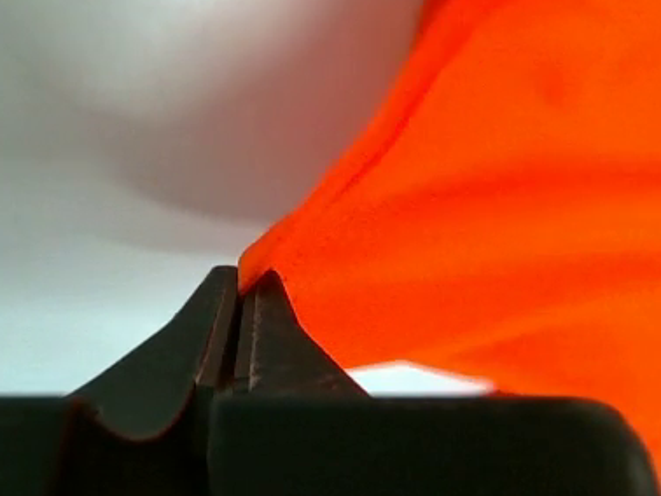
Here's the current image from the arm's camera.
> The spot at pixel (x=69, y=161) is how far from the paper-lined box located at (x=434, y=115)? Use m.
Paper-lined box not visible
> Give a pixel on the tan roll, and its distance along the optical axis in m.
Not in the image
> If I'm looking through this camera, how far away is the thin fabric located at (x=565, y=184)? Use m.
0.210
